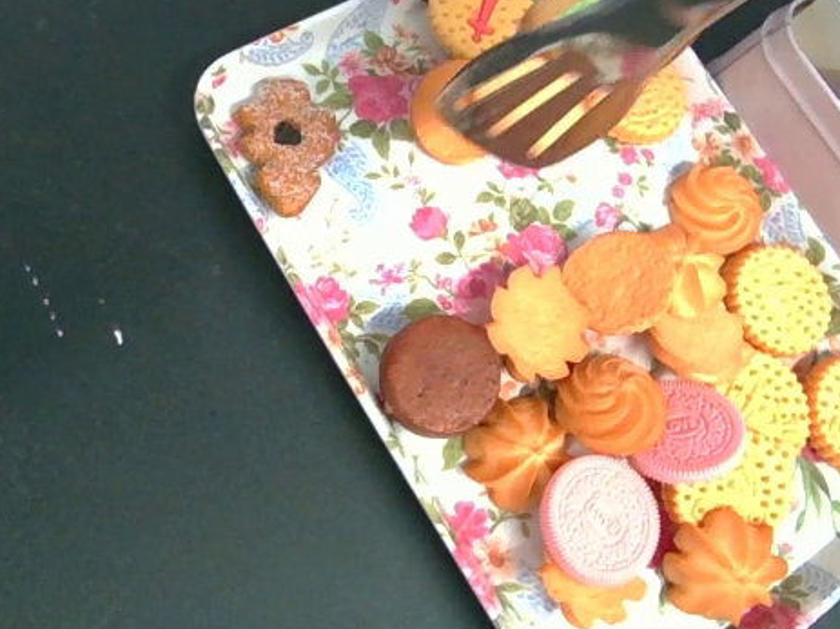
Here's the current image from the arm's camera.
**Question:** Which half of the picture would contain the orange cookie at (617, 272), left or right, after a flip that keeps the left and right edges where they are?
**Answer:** Right

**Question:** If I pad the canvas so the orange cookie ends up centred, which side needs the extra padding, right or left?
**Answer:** Right

